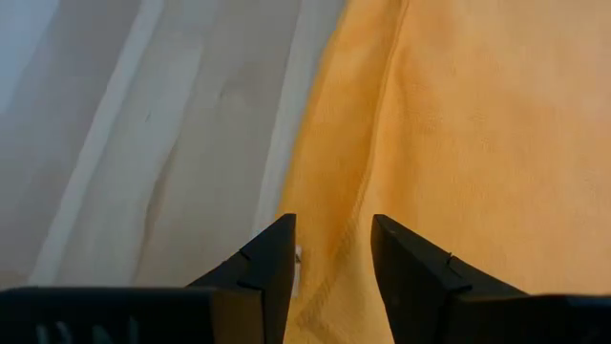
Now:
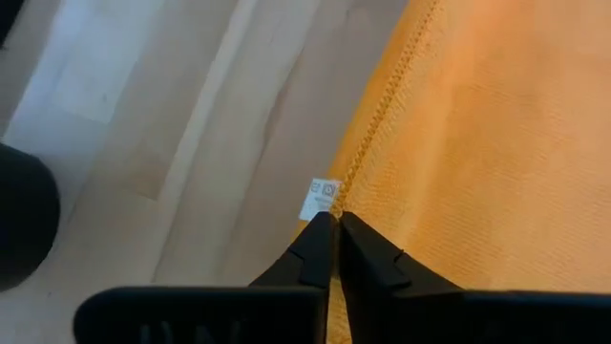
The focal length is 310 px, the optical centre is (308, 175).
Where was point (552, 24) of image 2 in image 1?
[398, 94]
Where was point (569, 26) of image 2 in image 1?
[411, 95]
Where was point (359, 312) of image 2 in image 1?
on the gripper
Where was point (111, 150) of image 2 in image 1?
out of view
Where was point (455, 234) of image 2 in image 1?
[348, 304]
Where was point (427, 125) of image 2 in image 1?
[306, 199]
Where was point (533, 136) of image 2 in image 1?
[401, 194]
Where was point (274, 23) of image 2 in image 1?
[144, 110]
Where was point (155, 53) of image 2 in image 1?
[1, 152]
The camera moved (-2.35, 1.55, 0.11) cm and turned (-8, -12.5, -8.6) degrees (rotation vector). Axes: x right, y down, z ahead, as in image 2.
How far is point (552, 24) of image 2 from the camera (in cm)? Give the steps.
In image 1: (398, 94)
Lens distortion: small
Corrected for the turn = (398, 94) rotated by (8, 12.5, 8.6) degrees = (501, 57)
Parallax in x = 501 - 552 = -51 px
Pixels from centre = 501 - 308 = 193 px
Depth = (focal length * move right - pixels from centre * move ahead) / parallax = (310 * (-2.35) - 193 * 0.11) / (-51) = (-728.5 - 21.23) / (-51) = -749.73 / (-51) = 14.7 cm
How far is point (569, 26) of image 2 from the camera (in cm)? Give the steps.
In image 1: (411, 95)
Lens distortion: small
Corrected for the turn = (411, 95) rotated by (8, 12.5, 8.6) degrees = (517, 60)
Parallax in x = 517 - 569 = -52 px
Pixels from centre = 517 - 308 = 209 px
Depth = (focal length * move right - pixels from centre * move ahead) / parallax = (310 * (-2.35) - 209 * 0.11) / (-52) = (-728.5 - 22.99) / (-52) = -751.49 / (-52) = 14.5 cm
